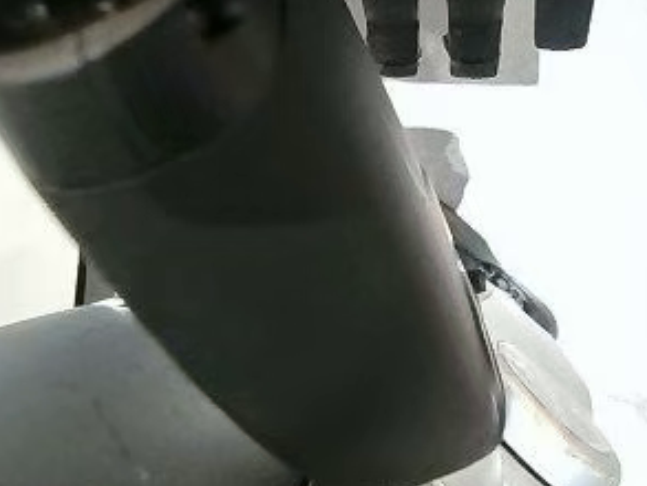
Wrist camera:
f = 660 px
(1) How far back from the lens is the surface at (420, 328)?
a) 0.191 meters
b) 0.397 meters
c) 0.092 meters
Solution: c
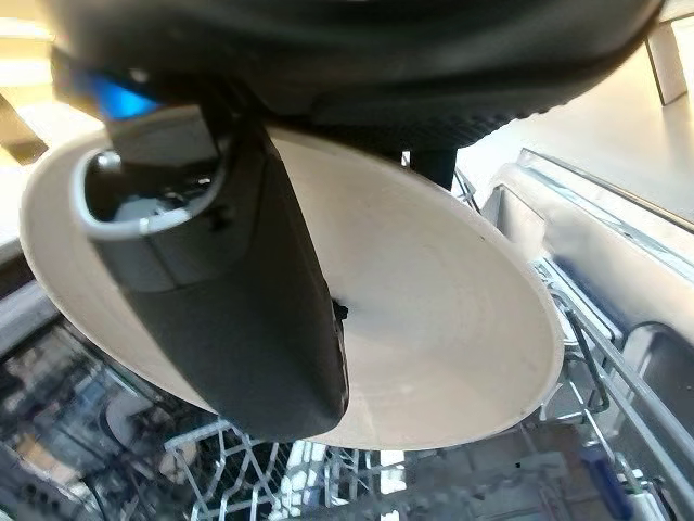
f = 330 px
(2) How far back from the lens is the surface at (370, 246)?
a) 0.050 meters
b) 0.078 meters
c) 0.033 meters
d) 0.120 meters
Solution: d
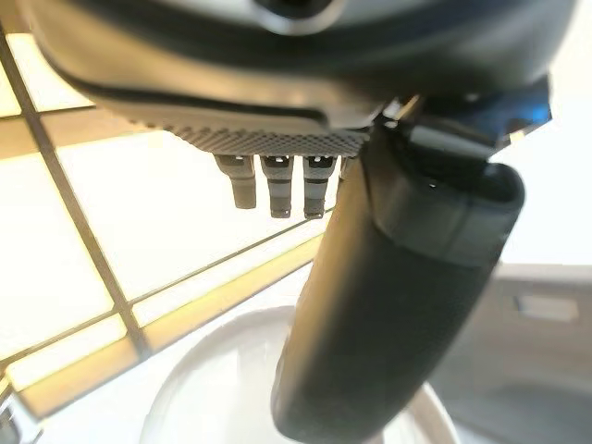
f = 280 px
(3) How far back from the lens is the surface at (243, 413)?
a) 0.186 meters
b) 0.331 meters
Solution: a
